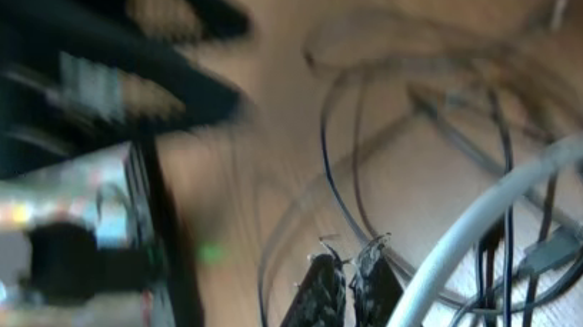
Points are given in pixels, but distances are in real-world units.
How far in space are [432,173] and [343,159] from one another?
0.090m

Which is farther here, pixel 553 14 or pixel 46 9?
pixel 553 14

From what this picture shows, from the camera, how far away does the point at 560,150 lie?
24.9cm

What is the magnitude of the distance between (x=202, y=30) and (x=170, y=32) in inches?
0.56

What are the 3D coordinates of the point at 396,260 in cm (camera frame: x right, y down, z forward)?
(7.6, 6.9, 33.1)

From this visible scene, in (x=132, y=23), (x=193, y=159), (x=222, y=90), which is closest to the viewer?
(x=222, y=90)

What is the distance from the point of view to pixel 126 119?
0.164 metres

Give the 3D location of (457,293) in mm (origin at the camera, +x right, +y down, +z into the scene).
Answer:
(106, 82, 290)

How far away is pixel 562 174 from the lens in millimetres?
247

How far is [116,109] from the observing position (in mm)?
163

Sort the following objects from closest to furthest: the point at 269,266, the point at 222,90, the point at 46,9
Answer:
the point at 46,9 → the point at 222,90 → the point at 269,266

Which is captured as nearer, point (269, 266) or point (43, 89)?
point (43, 89)

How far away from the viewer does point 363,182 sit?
0.366 metres

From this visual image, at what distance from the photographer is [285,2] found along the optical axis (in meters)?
0.488

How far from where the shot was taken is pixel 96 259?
52.5cm

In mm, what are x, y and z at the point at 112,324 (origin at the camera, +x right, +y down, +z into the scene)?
(-203, 184, 570)

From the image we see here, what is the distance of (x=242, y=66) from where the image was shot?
0.539 m

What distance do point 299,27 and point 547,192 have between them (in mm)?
295

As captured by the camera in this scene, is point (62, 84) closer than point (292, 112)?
Yes

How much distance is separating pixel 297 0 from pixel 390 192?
0.783 feet

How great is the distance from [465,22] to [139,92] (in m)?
0.241

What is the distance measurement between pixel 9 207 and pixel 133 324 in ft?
2.635

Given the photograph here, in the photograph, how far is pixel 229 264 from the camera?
19.75 inches
